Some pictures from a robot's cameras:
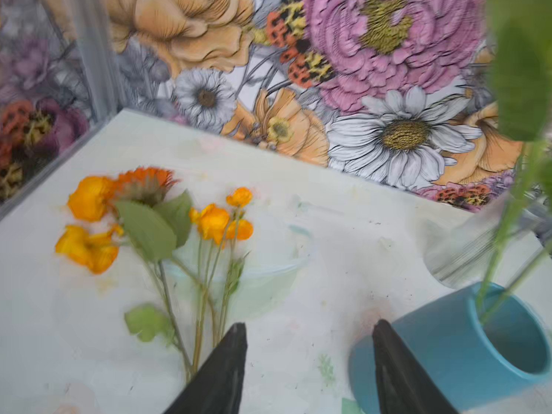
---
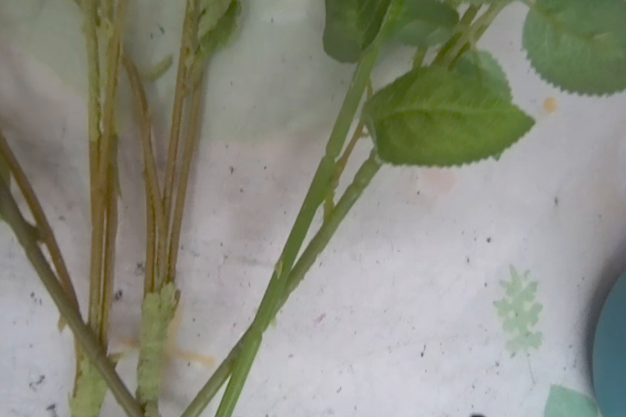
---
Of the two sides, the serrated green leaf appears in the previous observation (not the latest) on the left.
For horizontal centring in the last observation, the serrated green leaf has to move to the left.
